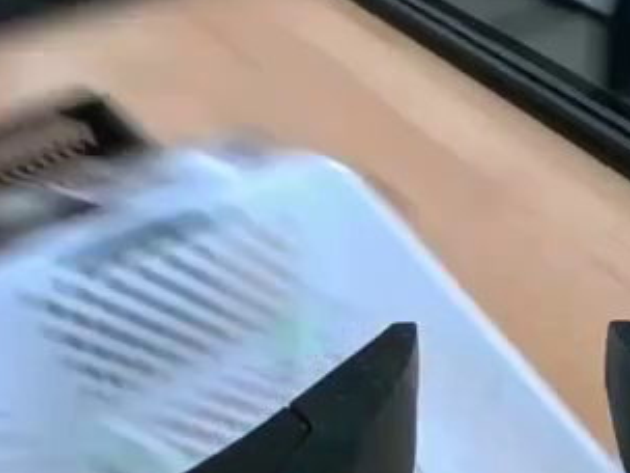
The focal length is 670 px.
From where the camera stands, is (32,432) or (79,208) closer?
(32,432)

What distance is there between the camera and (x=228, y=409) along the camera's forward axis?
285 millimetres

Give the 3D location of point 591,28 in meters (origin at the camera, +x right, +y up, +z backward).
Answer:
(0.951, 0.722, -2.173)

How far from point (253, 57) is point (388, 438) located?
1.576ft

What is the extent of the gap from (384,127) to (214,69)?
0.156 m

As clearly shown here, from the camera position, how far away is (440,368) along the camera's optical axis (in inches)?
9.25

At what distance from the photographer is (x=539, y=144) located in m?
0.395

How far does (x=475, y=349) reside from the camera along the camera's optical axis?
203 millimetres

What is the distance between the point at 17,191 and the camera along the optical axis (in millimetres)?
360

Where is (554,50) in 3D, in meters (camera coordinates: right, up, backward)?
(0.782, 0.610, -2.088)

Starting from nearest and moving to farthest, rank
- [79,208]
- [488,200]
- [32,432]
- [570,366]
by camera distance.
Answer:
[32,432] → [570,366] → [79,208] → [488,200]

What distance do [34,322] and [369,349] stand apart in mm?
197

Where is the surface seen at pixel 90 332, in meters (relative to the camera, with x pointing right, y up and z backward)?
(-0.082, -0.036, -0.273)

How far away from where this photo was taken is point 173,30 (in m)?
0.581

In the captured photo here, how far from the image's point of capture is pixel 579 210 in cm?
34.6

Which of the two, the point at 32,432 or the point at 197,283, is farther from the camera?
the point at 197,283

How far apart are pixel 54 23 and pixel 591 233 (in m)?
0.488

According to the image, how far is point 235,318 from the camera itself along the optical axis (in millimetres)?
296

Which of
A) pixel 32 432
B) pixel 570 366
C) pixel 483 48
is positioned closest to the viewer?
pixel 32 432

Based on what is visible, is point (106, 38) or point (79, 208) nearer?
point (79, 208)

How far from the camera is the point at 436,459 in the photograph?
25.2 centimetres

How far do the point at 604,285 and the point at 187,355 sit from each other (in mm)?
193

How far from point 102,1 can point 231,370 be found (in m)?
0.448
